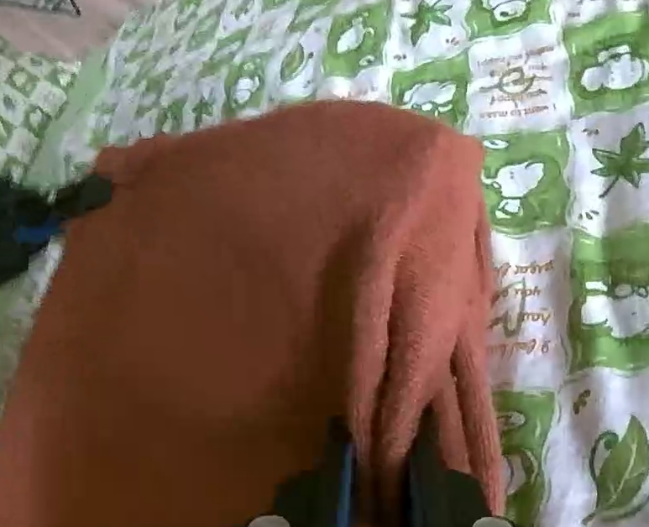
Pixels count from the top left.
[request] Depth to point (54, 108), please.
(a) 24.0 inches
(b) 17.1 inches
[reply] a
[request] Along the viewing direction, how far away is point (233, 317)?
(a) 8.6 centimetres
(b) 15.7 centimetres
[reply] b
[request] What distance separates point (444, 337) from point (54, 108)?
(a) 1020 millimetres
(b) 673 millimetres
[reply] b
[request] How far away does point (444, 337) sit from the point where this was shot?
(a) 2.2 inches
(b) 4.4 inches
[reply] b
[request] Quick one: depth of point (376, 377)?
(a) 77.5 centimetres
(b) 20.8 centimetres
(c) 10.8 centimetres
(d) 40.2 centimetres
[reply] c
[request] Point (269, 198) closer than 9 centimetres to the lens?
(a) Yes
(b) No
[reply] b
